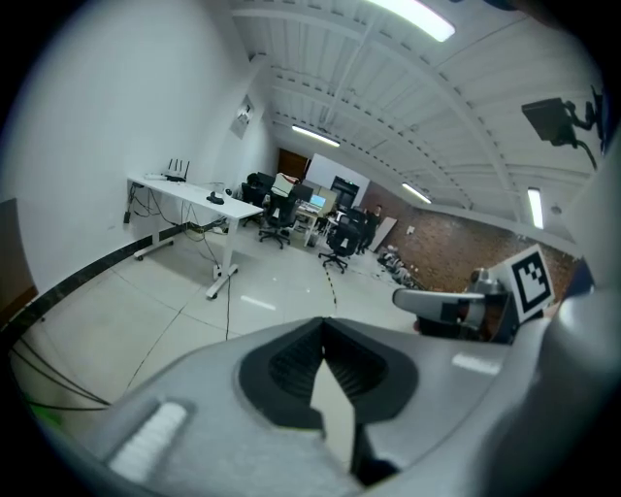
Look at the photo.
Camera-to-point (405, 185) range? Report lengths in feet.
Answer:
11 ft
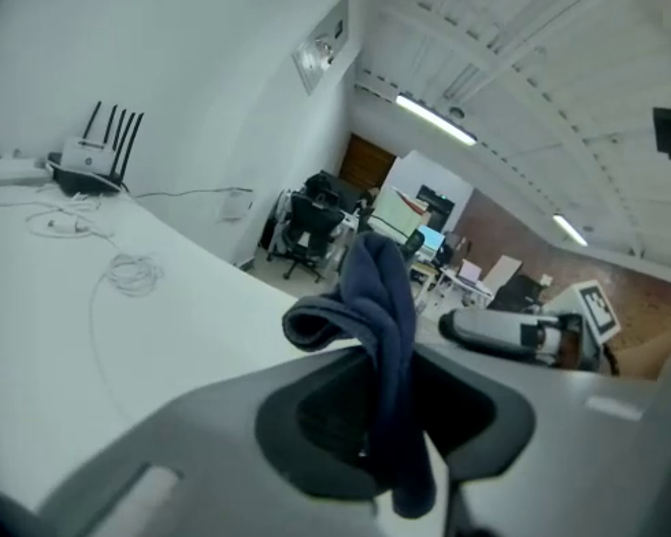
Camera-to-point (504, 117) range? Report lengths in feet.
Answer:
5 ft
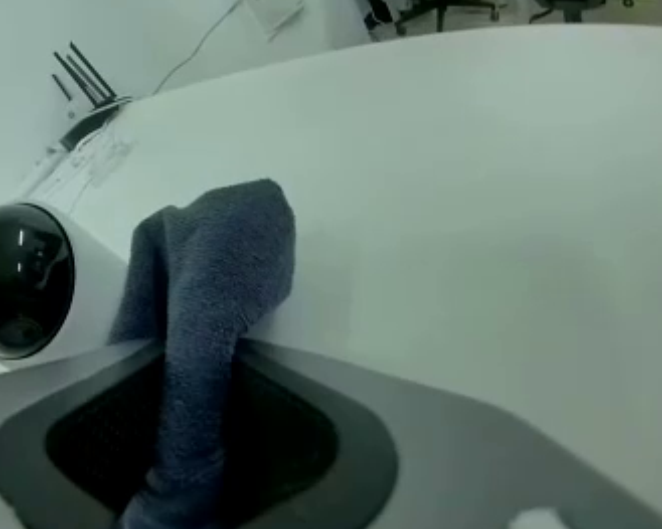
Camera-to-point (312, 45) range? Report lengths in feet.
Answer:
4 ft
